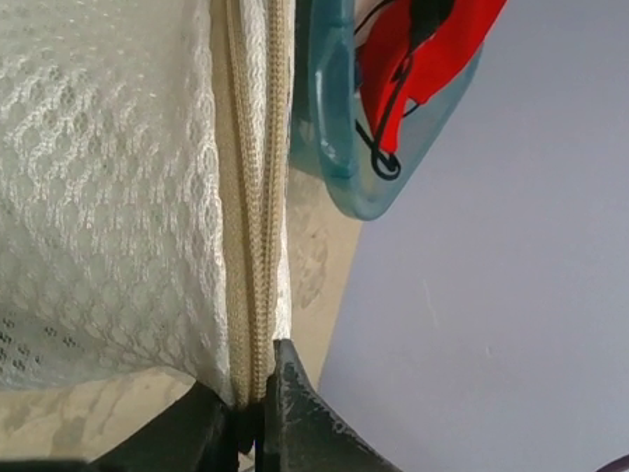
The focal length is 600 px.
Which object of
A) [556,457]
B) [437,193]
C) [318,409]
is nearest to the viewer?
[318,409]

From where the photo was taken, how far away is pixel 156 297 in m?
0.113

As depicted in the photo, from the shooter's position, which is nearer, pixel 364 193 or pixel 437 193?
pixel 364 193

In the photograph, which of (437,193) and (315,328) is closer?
(315,328)

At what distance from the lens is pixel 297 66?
1.206 ft

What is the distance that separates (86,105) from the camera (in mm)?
119

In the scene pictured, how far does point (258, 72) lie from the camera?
0.369 ft

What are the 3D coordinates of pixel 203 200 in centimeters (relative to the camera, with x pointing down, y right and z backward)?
(-0.6, -2.0, -11.0)

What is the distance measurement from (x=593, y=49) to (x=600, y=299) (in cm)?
27.1

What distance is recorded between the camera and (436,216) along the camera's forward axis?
2.331 ft

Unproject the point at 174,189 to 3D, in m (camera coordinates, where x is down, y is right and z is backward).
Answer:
(-0.009, -0.026, -0.112)

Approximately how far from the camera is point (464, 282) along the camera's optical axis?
69.1cm

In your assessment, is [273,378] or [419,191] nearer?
[273,378]

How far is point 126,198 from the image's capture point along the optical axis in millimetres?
114

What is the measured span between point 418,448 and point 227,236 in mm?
645

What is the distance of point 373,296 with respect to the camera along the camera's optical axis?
2.384ft

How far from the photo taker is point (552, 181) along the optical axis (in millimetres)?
669

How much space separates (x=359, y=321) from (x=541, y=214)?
0.240 m

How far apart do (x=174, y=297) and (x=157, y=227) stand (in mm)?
14

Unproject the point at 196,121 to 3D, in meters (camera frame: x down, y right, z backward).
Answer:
(-0.022, -0.022, -0.113)

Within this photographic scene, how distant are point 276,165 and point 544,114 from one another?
0.636 metres

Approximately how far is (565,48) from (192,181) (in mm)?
673

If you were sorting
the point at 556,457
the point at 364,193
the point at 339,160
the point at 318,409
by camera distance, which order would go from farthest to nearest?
the point at 556,457, the point at 364,193, the point at 339,160, the point at 318,409
